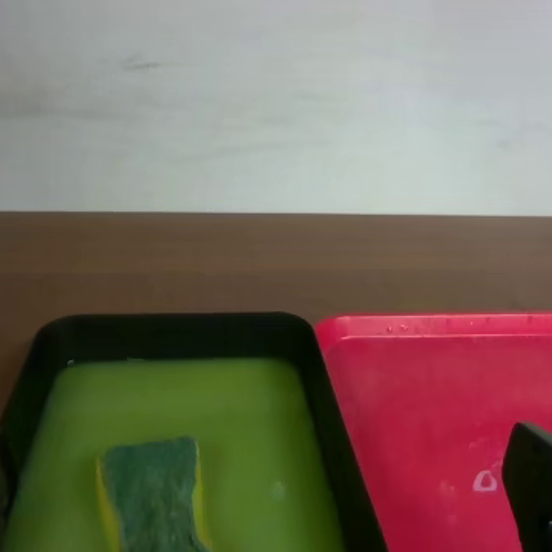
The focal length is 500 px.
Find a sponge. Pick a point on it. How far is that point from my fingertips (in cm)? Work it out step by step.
Where the fingertips would meet: pixel (258, 452), depth ≈ 9.5 cm
Sponge: pixel (151, 497), depth ≈ 24.3 cm
Forward = object depth - fingertip depth = 24.3 - 9.5 = 14.8 cm
Right of the fingertips ≈ -5.4 cm
Down from the fingertips ≈ 7.4 cm
Distance = √(forward² + right² + down²) = √(14.8² + (-5.4)² + 7.4²) = 17.4 cm
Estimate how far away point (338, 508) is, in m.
0.269
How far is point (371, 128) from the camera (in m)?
0.600
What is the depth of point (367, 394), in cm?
35.5
